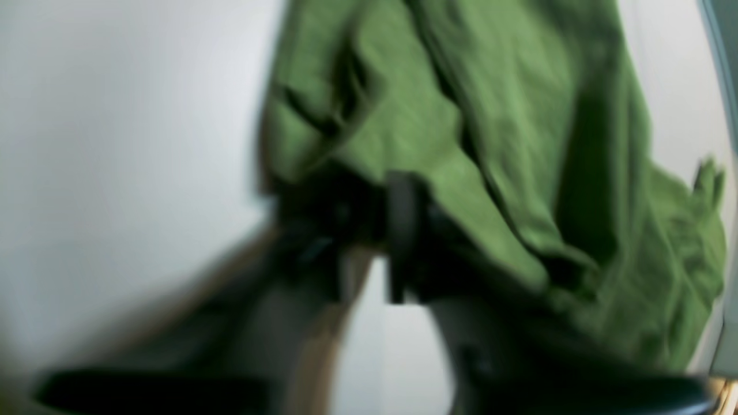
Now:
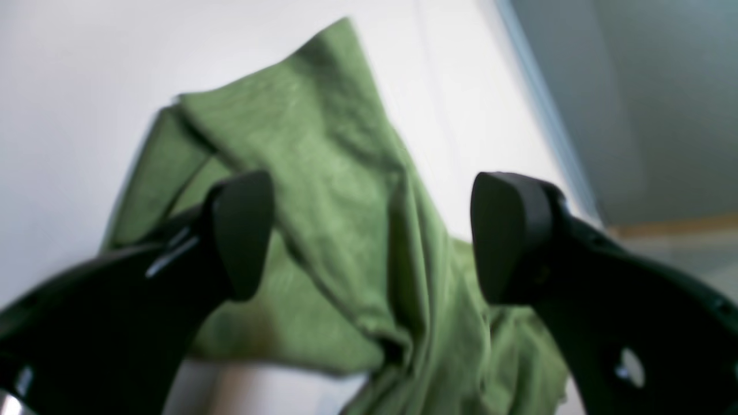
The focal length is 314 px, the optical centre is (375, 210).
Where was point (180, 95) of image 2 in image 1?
out of view
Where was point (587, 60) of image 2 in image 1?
out of view
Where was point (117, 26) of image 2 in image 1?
out of view
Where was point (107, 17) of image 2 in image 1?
out of view
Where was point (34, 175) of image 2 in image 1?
out of view
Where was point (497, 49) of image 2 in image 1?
out of view
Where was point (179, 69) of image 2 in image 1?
out of view
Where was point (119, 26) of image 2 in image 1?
out of view
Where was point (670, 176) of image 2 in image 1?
out of view
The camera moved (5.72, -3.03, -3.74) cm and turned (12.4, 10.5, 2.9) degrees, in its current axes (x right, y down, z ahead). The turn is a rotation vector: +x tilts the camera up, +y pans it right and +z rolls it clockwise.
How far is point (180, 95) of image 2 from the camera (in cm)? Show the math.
Match in image 1: out of view, so can't triangulate
Estimated depth: about 17.1 cm
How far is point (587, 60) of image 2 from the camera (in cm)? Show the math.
Match in image 1: out of view, so can't triangulate
Estimated depth: about 54.0 cm
